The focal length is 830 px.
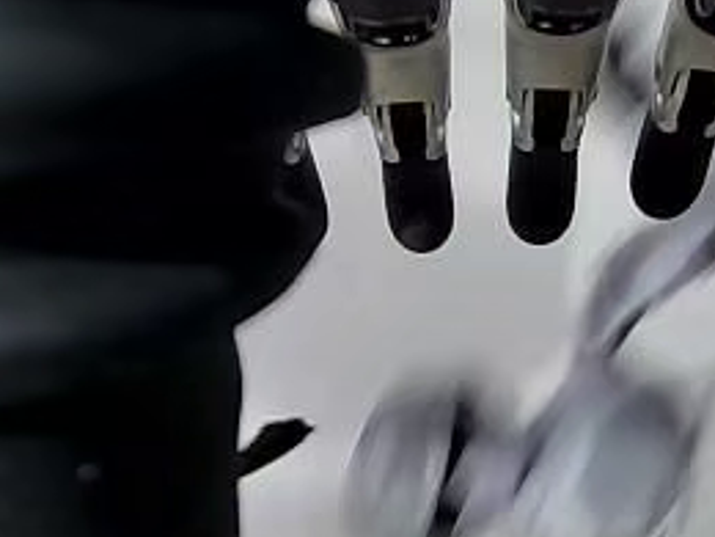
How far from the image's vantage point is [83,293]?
0.058 meters

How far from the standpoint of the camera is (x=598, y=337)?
1.286 feet

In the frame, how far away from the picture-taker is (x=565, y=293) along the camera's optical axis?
1.207ft

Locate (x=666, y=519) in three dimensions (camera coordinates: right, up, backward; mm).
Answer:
(188, -153, -480)

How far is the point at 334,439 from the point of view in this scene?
282 millimetres

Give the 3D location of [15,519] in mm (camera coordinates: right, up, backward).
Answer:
(-23, -17, -61)

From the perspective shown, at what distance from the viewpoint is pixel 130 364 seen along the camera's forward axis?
61 mm

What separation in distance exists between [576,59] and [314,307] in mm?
150

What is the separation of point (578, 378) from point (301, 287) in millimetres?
173

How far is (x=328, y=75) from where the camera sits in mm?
64

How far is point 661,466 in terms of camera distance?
0.463m

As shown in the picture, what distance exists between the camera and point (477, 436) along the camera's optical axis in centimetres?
33.3

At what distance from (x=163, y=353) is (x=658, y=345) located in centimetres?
42.1

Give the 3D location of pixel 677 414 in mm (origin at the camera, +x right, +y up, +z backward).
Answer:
(190, -86, -472)

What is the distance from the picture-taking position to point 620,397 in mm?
416
